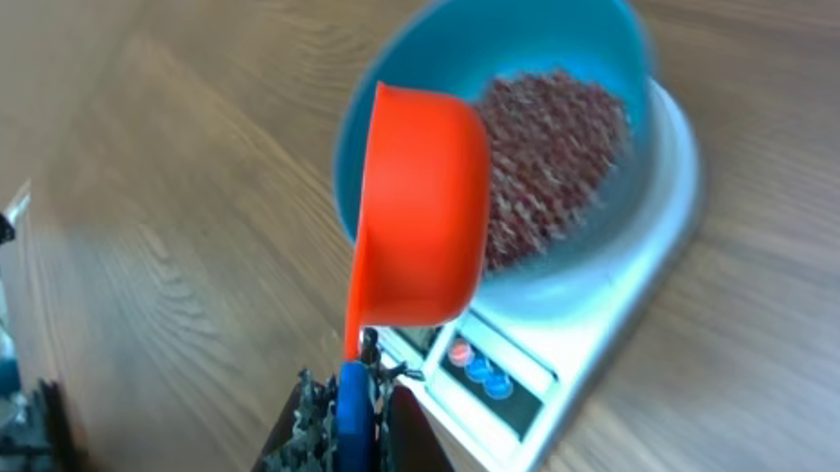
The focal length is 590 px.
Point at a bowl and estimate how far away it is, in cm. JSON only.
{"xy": [532, 18], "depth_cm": 31.3}
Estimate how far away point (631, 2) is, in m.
0.369
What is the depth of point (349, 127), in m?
0.333
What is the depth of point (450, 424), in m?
0.322
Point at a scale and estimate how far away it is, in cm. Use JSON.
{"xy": [508, 362], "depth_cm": 30.7}
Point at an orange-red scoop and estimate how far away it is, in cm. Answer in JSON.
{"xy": [420, 248], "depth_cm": 12.8}
